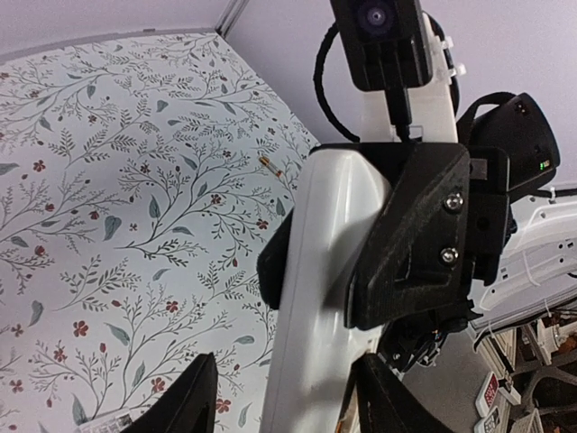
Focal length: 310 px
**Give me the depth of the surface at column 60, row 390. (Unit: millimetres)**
201

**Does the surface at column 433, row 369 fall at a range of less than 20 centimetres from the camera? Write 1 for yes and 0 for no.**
0

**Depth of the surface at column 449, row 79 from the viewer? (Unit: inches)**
4.7

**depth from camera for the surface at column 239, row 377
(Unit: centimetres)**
31.0

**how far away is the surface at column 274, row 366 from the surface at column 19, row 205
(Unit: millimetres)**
348

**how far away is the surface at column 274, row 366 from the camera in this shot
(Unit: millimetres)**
74

